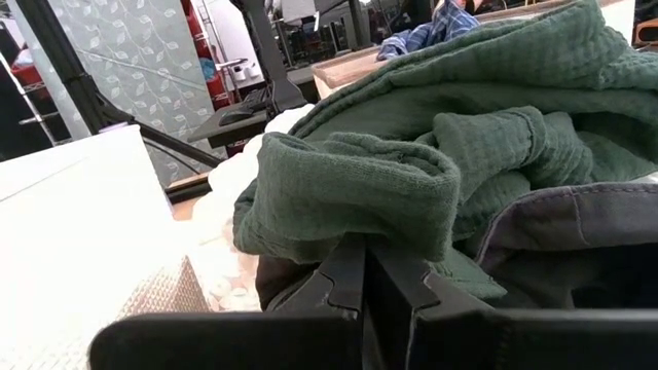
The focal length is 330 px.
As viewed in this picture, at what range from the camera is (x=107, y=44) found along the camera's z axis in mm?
1340

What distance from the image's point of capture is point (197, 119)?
1.553 meters

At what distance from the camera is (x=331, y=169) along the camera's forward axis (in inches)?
3.97

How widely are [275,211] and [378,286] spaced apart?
0.047 metres

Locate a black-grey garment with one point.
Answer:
(576, 226)

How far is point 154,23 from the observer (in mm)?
1381

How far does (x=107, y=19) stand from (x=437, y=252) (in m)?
1.669

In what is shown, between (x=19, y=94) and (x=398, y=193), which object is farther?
(x=19, y=94)

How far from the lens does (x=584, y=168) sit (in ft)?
0.580

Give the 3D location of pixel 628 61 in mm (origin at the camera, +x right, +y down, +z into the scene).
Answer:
(140, -59, 155)

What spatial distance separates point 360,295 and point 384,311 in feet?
0.064

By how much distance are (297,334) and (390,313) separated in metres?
0.046

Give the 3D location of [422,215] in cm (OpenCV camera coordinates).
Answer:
(2.8, 0.9, 10.0)

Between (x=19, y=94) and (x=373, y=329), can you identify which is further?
(x=19, y=94)

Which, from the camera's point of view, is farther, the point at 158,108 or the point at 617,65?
the point at 158,108

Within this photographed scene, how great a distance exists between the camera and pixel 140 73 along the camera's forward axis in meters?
1.412

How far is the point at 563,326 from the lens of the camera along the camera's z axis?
34mm

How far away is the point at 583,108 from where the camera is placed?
0.162m
